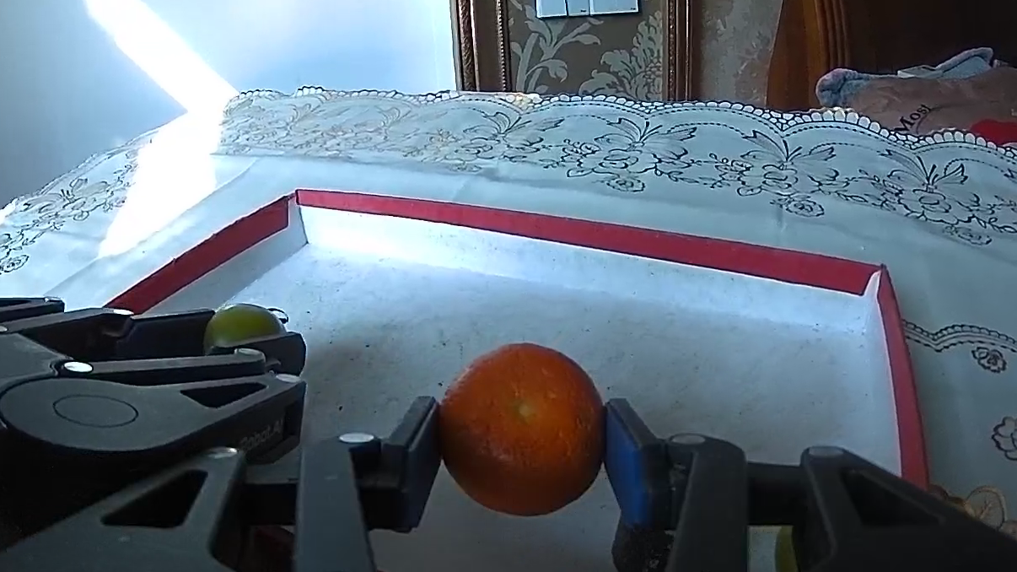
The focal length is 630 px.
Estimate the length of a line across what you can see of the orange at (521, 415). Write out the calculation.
Physical size ≈ 3.9 cm
Edge pixels: (521, 343), (521, 515)
Size in pixels = 515 − 343 = 172 px
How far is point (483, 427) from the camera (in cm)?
12.9
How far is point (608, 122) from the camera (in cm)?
54.9
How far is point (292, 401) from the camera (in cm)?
15.3
